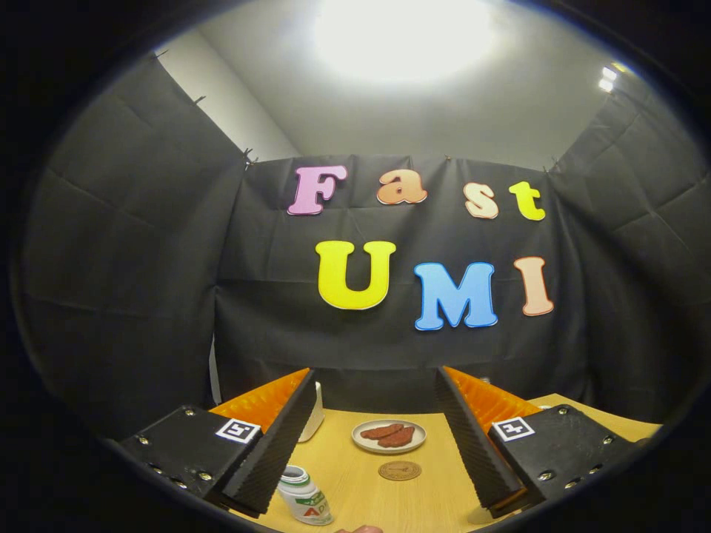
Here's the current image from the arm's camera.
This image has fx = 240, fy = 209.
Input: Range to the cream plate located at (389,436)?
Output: around 0.486 metres
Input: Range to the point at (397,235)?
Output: around 0.969 metres
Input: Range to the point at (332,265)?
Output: around 0.952 metres
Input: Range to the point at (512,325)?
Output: around 0.773 metres
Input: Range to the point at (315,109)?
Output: around 1.698 metres
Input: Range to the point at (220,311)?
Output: around 0.916 metres
